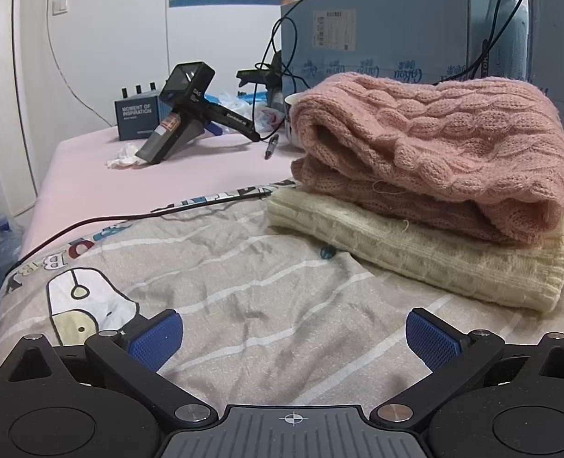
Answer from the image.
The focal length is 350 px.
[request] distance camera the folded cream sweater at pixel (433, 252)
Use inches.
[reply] Maybe 8.3 in.
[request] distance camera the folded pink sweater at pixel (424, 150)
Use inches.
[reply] Maybe 8.1 in.
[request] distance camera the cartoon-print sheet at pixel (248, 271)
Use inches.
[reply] Maybe 9.3 in.
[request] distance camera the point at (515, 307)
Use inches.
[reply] Maybe 7.3 in.
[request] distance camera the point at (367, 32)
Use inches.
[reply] Maybe 17.4 in.
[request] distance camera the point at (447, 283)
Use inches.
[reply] Maybe 8.1 in.
